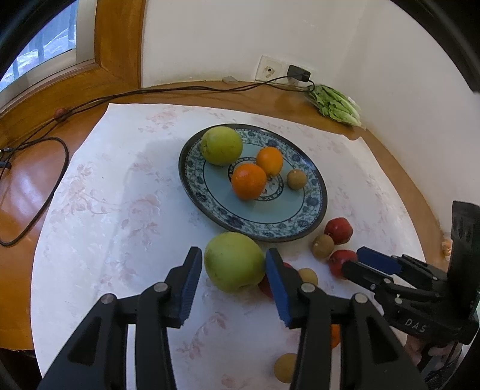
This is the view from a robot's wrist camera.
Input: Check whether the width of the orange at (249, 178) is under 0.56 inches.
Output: nope
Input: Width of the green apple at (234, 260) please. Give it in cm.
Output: 3.8
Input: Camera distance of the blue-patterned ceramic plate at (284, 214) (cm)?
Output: 18.9
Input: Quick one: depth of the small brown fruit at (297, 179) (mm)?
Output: 200
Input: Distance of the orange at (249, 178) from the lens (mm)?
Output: 167
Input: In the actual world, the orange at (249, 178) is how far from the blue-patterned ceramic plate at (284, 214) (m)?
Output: 0.056
